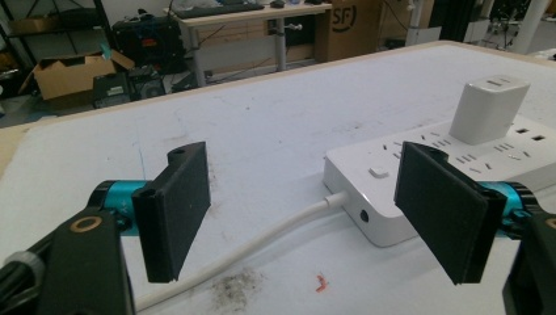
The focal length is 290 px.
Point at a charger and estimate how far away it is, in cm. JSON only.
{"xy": [489, 110], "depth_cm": 22.8}
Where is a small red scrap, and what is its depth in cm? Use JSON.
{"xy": [320, 282], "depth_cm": 17.9}
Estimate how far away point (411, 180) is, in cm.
10.7
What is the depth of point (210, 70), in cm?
187.1
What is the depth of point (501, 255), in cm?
18.9
